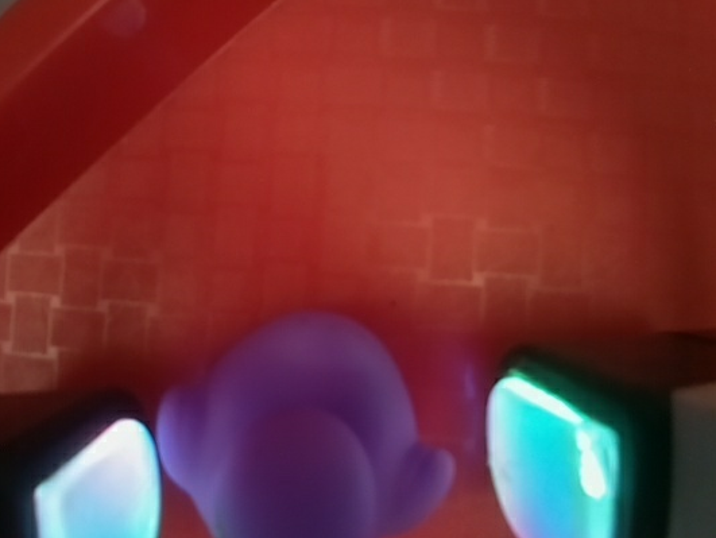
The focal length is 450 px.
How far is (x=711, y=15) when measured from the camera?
78 mm

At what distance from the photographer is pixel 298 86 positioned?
7.5 centimetres

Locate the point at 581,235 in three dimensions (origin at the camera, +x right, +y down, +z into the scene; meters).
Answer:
(0.038, -0.006, 0.077)

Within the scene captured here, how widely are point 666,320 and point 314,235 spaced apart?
0.063m

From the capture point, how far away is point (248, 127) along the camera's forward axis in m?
0.075

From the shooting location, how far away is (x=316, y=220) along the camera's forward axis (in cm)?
7.5

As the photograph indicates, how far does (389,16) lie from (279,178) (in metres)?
0.034

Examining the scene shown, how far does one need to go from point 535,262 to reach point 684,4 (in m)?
0.057

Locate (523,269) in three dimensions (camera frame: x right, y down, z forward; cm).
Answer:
(2.8, 0.0, 7.7)

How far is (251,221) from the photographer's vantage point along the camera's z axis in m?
0.075

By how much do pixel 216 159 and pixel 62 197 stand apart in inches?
1.14

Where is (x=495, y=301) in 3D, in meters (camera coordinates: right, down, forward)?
(0.023, 0.005, 0.077)

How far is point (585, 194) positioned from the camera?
7.7 centimetres

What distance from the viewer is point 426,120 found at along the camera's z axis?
7.6 centimetres

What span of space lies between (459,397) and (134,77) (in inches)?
2.96

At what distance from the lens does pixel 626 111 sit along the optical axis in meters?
0.077

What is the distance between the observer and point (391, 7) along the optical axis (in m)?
0.076
